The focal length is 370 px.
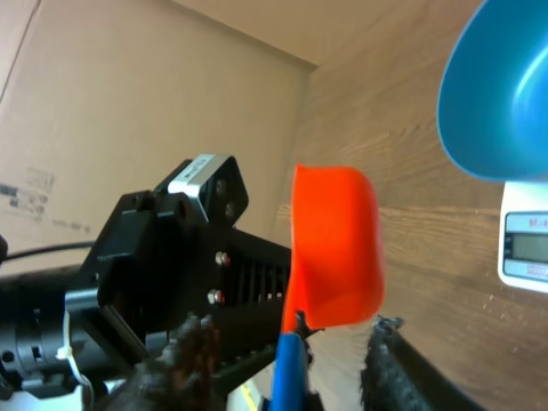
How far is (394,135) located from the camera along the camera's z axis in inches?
21.89

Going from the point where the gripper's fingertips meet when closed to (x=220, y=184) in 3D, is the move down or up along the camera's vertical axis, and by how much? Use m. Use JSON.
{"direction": "up", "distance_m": 0.047}

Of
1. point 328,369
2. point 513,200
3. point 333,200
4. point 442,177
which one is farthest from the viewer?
point 328,369

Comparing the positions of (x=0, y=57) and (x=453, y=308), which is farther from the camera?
(x=0, y=57)

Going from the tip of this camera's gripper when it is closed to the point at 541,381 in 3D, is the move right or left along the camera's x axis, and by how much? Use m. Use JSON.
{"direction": "right", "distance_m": 0.203}

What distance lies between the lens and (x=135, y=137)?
913 mm

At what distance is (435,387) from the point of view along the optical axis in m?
0.060

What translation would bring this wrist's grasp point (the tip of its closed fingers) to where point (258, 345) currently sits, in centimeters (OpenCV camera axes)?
(-1.2, 2.4, 6.2)

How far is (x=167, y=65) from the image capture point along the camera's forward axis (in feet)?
3.033

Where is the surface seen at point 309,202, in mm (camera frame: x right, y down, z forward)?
(11, -1, 113)

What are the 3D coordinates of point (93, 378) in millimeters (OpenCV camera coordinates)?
(-77, 74, 163)

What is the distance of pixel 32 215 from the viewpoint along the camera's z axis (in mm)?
854

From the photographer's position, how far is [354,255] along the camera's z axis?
0.108 metres

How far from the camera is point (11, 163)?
0.835 m

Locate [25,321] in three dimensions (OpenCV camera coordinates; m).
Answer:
(-0.106, 0.049, 0.163)

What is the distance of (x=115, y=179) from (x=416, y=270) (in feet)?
2.402

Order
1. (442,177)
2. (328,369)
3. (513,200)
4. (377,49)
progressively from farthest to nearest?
(377,49)
(328,369)
(442,177)
(513,200)

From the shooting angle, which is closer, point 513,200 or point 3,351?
point 3,351

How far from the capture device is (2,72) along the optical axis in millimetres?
822

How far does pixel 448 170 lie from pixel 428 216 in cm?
5.9

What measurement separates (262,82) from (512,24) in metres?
0.778

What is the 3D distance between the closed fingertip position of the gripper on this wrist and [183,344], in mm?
30

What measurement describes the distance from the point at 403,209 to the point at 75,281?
1.417 feet

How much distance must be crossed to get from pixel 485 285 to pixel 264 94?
0.800 m

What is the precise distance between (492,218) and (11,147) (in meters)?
0.931

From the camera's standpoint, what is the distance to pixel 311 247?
4.32 inches

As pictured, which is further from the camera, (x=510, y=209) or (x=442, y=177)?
(x=442, y=177)
